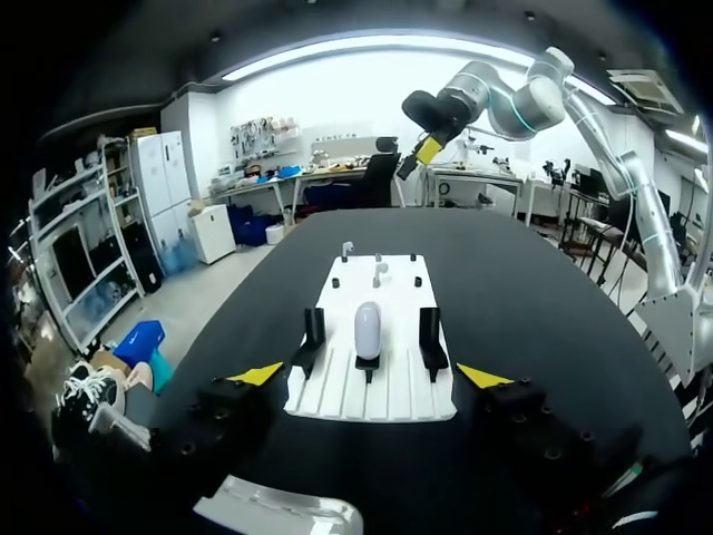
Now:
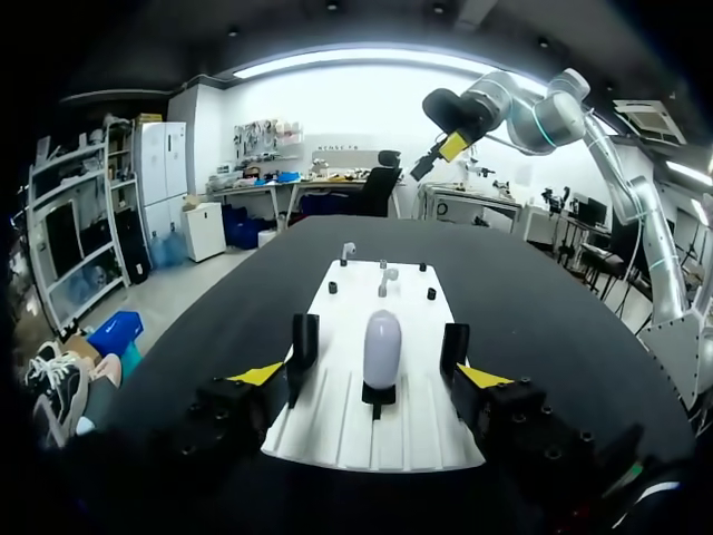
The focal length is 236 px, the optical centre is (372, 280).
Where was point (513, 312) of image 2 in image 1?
[493, 293]
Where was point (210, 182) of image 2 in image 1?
[212, 185]
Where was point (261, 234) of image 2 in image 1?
[268, 230]
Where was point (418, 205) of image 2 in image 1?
[420, 187]
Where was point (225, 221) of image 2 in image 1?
[232, 221]
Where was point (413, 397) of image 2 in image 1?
[396, 366]
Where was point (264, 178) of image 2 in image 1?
[266, 175]
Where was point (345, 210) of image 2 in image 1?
[349, 198]
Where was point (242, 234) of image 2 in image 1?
[250, 232]
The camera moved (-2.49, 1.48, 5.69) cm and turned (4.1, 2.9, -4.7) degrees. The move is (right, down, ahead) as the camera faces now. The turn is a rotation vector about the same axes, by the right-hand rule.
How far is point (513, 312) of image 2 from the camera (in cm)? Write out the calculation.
In image 1: (493, 293)
Lens distortion: too large to triangulate
Estimated depth ≈ 27.4 cm
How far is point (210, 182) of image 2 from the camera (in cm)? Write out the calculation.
In image 1: (212, 185)
Lens distortion: too large to triangulate
Estimated depth ≈ 243.7 cm
